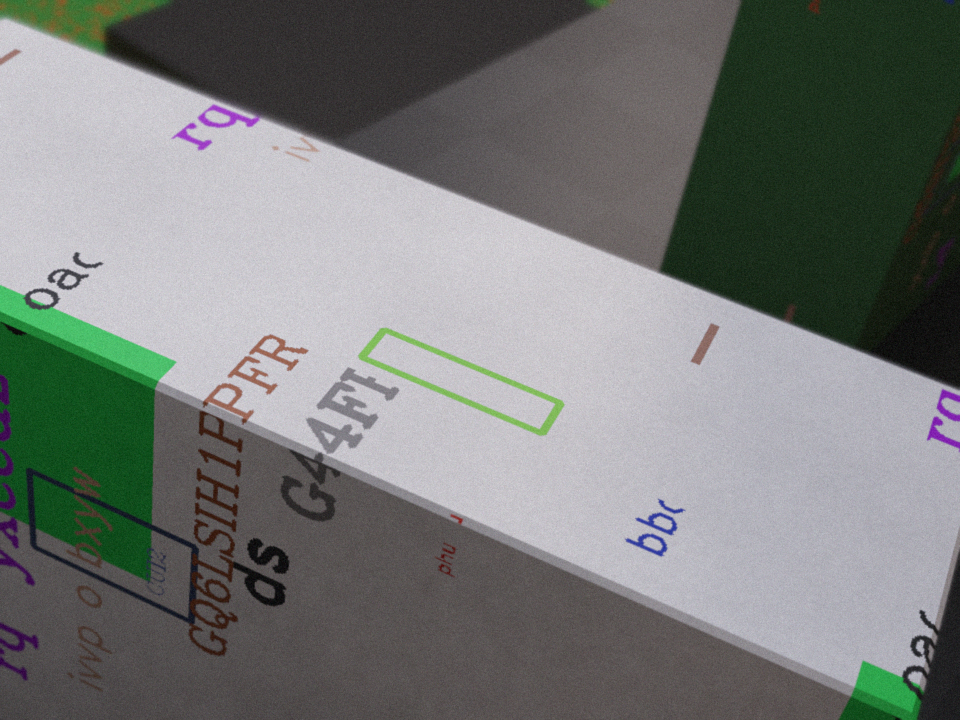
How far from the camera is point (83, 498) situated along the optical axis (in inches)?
8.02

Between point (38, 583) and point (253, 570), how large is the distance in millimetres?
43

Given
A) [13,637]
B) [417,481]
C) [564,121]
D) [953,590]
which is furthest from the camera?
[564,121]

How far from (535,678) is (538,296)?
0.054m

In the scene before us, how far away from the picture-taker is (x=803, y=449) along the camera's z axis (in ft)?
0.637

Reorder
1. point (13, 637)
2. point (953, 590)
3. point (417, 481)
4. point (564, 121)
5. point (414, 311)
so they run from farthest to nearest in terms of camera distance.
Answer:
point (564, 121), point (953, 590), point (13, 637), point (414, 311), point (417, 481)

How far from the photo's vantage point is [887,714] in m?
0.165

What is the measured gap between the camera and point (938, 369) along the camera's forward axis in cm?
36.6

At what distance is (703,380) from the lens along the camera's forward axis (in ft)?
0.661

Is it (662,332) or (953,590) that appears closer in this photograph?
(662,332)

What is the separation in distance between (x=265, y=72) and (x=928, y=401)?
164.3cm

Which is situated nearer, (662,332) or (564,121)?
(662,332)

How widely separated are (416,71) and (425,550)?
5.580 feet

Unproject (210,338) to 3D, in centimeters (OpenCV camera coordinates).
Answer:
(-3.5, -0.3, 19.2)

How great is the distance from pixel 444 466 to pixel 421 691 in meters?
0.035

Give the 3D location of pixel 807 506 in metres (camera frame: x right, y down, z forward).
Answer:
(0.041, 0.018, 0.186)

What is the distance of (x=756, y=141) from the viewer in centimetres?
33.9

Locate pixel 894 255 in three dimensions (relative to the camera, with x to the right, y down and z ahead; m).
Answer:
(0.092, -0.023, 0.330)

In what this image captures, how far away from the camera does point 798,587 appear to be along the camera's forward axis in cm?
17.6

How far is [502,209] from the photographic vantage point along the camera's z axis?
38.7 centimetres

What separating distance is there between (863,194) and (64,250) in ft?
0.627

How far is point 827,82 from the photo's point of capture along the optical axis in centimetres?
32.1

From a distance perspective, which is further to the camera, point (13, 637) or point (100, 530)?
point (13, 637)
